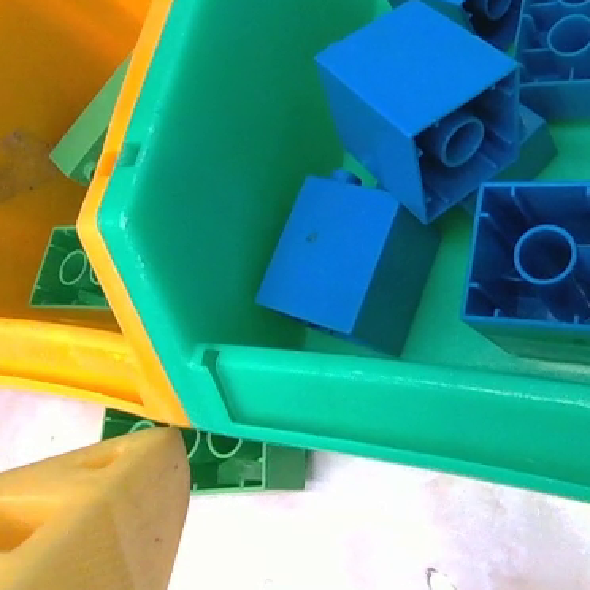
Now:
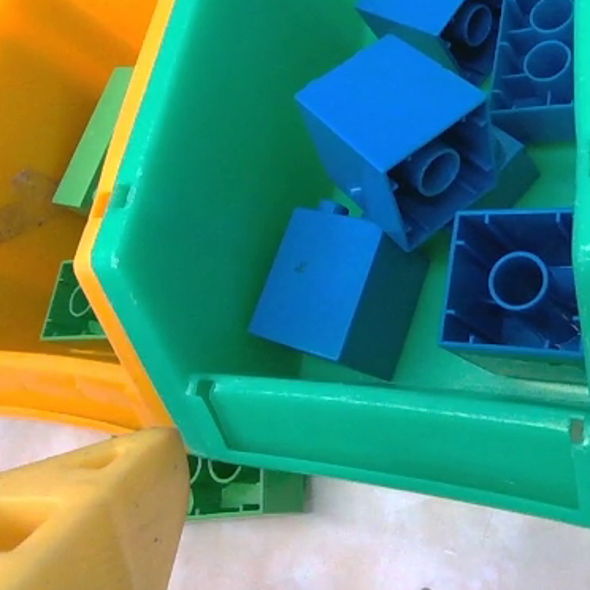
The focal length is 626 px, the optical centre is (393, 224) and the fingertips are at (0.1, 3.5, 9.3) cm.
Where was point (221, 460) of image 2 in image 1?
[223, 434]
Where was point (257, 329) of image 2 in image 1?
[265, 299]
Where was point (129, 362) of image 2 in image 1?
[131, 329]
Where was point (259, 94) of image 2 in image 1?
[273, 56]
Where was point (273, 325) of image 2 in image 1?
[281, 297]
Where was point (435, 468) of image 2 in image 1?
[454, 444]
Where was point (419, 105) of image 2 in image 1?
[448, 70]
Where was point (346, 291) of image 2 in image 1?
[359, 262]
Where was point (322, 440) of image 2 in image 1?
[333, 414]
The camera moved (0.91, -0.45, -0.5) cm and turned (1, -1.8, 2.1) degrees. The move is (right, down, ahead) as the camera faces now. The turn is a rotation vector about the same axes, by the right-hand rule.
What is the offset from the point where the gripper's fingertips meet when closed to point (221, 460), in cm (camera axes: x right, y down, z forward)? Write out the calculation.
In image 1: (223, 434)
Lens distortion: small
With the camera's turn undone = (223, 434) rotated by (-1, 1.8, -2.1) degrees = (251, 450)
Shift in x = 251 − 221 = 30 px
Pixels from centre = 251 − 393 = -142 px
Depth = (focal length × move right − pixels from centre × move ahead) ÷ shift = (626 × 0.91 − (-142) × (-0.5)) ÷ 30 = (569.66 − 71) ÷ 30 = 498.66 ÷ 30 = 16.6 cm
Right of the camera = (x − centre x) × depth ÷ focal length = (221 − 393) × 16.6 ÷ 626 = -4.6 cm
Down from the camera = (y − centre y) × depth ÷ focal length = (460 − 224) × 16.6 ÷ 626 = 6.3 cm
Offset = (right, down, depth) − fingertips = (-4.6, 6.3, 16.6) − (0.1, 3.5, 9.3) = (-4.7, 2.8, 7.3) cm
Between the fingers? no
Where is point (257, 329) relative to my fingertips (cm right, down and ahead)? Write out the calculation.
In image 1: (265, 299)
Lens distortion: small
With the camera's turn undone = (265, 299) rotated by (-1, 1.8, -2.1) degrees = (288, 314)
Shift in x = 288 − 257 = 31 px
Pixels from centre = 288 − 393 = -105 px
Depth = (focal length × move right − pixels from centre × move ahead) ÷ shift = (626 × 0.91 − (-105) × (-0.5)) ÷ 31 = (569.66 − 52.5) ÷ 31 = 517.16 ÷ 31 = 16.7 cm
Right of the camera = (x − centre x) × depth ÷ focal length = (257 − 393) × 16.7 ÷ 626 = -3.6 cm
Down from the camera = (y − centre y) × depth ÷ focal length = (329 − 224) × 16.7 ÷ 626 = 2.8 cm
Offset = (right, down, depth) − fingertips = (-3.6, 2.8, 16.7) − (0.1, 3.5, 9.3) = (-3.7, -0.7, 7.4) cm
Between the fingers? no
